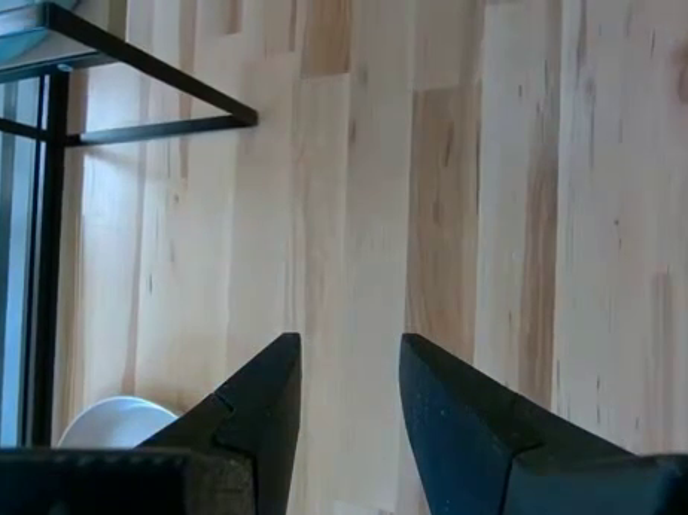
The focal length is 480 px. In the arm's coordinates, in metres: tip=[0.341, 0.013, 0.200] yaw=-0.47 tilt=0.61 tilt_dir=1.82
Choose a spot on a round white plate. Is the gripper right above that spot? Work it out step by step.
Round white plate: pixel (122, 418)
Going straight down, the gripper lands at: (470, 331)
Gap right in the image ≈ -0.275 m
Gap up in the image ≈ -0.075 m
Image right, in the arm's axes = (cos(yaw), sin(yaw)) = (cos(-0.47), sin(-0.47)) = (0.892, -0.453)
Image up, in the arm's axes = (-sin(yaw), cos(yaw)) = (0.453, 0.892)
Move = gap right * image right + gap up * image up = -0.275 * (0.892, -0.453) + (-0.075) * (0.453, 0.892) = (-0.279, 0.058) m
New position = tip + move = (0.341, 0.013) + (-0.279, 0.058) = (0.062, 0.071) m
Distance to move = sqrt((-0.279)^2 + 0.058^2) = 0.285 m
Lined up (within 0.02 m)? 0.285 >= 0.02, so no
